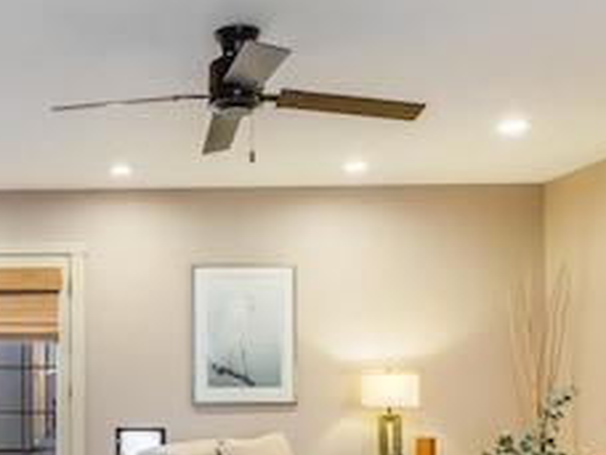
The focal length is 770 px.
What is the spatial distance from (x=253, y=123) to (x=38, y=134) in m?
1.18

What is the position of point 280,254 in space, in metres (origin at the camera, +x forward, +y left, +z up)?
(5.88, 0.20, -0.21)

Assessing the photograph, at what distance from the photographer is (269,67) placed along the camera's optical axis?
2875mm

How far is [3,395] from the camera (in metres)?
5.34

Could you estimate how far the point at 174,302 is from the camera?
223 inches

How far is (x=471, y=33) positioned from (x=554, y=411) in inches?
130

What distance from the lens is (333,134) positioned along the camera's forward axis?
4563mm

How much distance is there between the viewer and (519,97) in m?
4.18

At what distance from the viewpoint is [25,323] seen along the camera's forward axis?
5383mm

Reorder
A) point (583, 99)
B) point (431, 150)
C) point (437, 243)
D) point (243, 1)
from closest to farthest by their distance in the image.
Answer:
point (243, 1) → point (583, 99) → point (431, 150) → point (437, 243)

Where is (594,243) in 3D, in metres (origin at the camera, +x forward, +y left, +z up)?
(5.64, -1.80, -0.15)

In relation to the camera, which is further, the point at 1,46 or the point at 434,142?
the point at 434,142

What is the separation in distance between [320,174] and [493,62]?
6.73 feet

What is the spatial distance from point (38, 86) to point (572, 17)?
2127mm

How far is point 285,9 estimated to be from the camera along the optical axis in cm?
291

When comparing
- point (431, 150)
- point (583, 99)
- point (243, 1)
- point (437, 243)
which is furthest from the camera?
point (437, 243)

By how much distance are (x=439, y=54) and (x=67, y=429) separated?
3596 millimetres

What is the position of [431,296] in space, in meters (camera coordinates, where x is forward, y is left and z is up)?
(6.03, -0.89, -0.54)

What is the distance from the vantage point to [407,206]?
240 inches

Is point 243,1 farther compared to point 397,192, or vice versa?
point 397,192

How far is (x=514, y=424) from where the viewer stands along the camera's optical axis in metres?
5.97

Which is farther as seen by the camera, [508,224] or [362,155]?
[508,224]

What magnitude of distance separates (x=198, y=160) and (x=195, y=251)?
98cm
